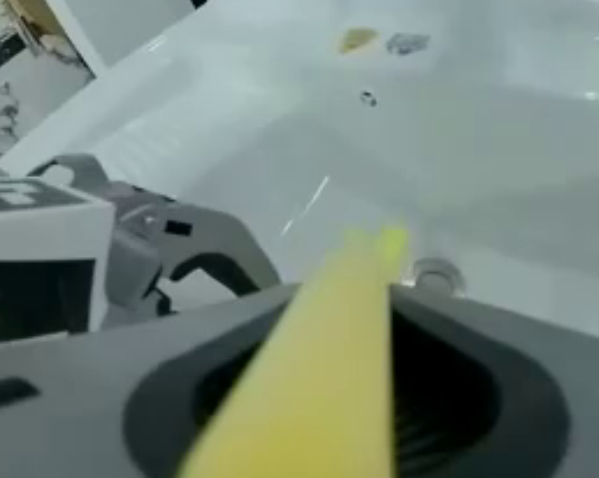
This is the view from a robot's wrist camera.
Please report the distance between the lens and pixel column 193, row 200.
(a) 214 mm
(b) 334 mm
b
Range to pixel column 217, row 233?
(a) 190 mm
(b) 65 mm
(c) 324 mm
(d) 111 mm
a
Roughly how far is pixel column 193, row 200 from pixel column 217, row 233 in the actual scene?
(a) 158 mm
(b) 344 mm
a
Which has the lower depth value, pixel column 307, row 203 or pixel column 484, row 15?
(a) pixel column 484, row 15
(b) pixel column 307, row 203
a
